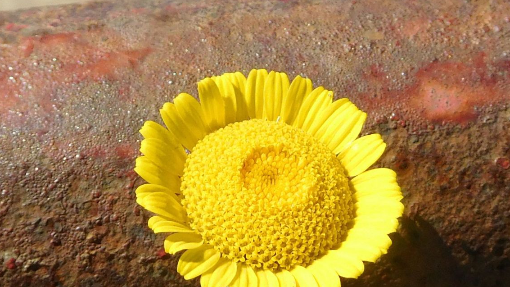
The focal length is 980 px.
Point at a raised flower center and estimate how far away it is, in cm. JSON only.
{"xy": [266, 194], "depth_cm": 12.2}
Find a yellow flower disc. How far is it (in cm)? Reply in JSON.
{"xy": [267, 188], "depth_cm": 12.2}
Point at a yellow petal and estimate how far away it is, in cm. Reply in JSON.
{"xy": [184, 120], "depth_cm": 12.5}
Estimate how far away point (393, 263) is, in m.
0.125
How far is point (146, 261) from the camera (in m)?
0.120
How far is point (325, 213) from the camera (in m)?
0.123
